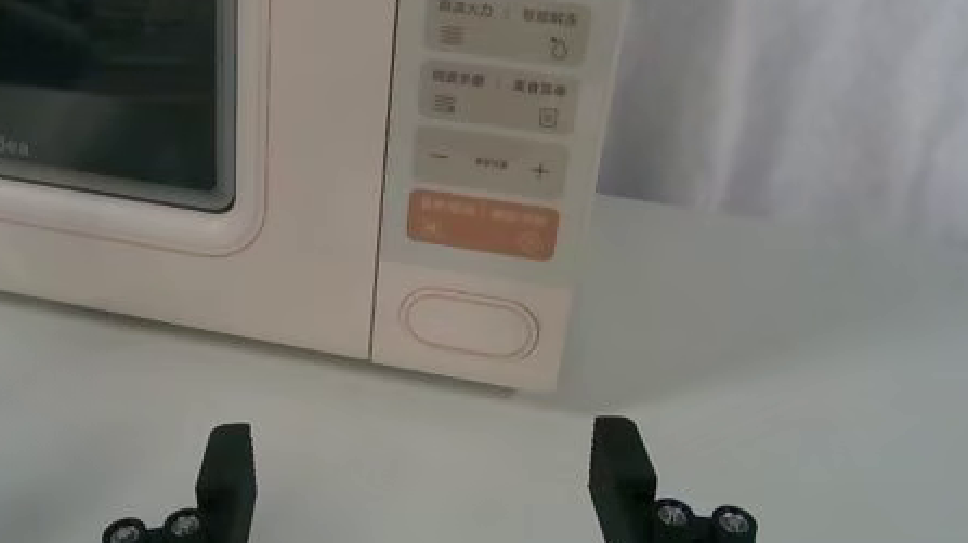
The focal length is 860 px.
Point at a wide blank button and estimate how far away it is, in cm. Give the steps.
Location: (471, 323)
Edges: (402, 313), (539, 335)
Size in pixels = √((539 − 402)² + (335 − 313)²) = 139 px
True size ≈ 5.8 cm
Depth = focal length × true size ÷ size in pixels = 860 × 5.8 ÷ 139 = 35.9 cm
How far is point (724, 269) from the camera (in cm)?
50.7
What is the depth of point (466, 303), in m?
0.35
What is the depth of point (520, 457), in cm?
34.6
